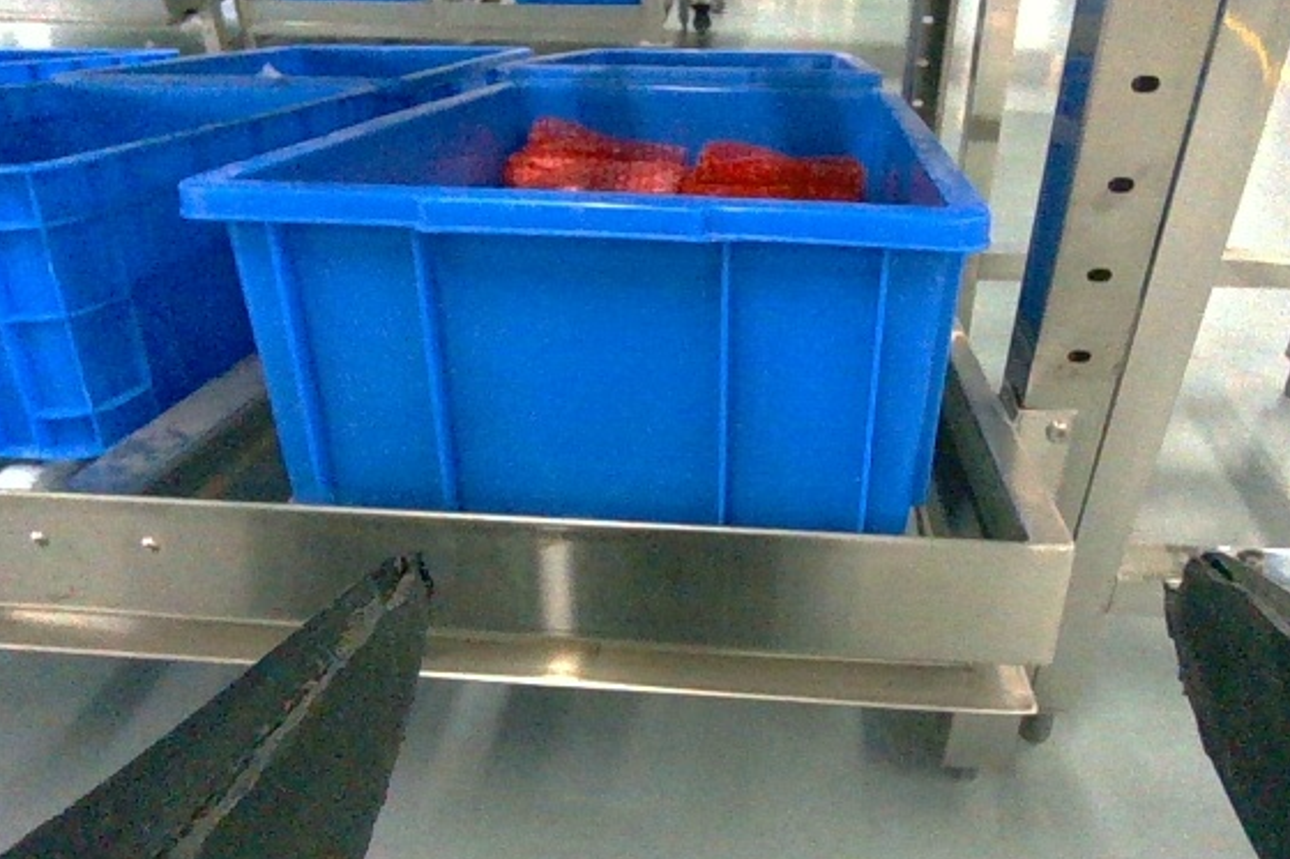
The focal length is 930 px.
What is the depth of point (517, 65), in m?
0.838
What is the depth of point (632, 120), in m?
0.830
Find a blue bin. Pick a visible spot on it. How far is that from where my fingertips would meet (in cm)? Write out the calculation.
Where the fingertips would meet: at (791, 586), depth ≈ 10.1 cm
Blue bin: at (687, 360), depth ≈ 40.9 cm
Ahead = object depth - fingertip depth = 40.9 - 10.1 = 30.8 cm
Right of the fingertips ≈ -1.9 cm
Down from the fingertips ≈ -3.0 cm
Distance = √(ahead² + right² + down²) = √(30.8² + (-1.9)² + (-3.0)²) = 31.0 cm
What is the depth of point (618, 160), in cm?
78.5
